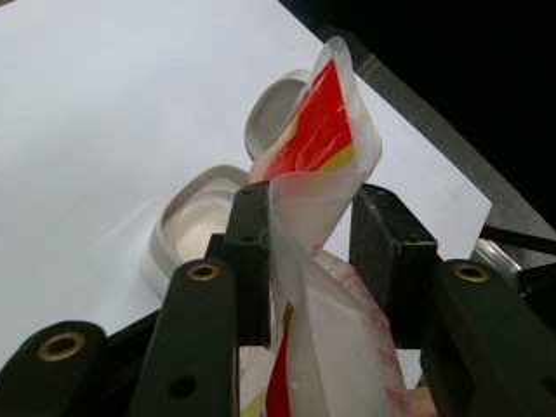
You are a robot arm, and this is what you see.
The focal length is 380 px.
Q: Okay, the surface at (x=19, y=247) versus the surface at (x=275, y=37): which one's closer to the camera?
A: The surface at (x=19, y=247)
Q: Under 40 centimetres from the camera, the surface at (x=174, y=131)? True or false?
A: True
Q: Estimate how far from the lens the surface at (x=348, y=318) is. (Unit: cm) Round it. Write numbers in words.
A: Eight centimetres
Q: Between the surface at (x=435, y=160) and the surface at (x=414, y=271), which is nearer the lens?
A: The surface at (x=414, y=271)
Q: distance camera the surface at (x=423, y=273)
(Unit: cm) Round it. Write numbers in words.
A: Eight centimetres
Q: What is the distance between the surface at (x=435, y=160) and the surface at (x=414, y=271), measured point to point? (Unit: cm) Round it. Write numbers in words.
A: Forty-three centimetres
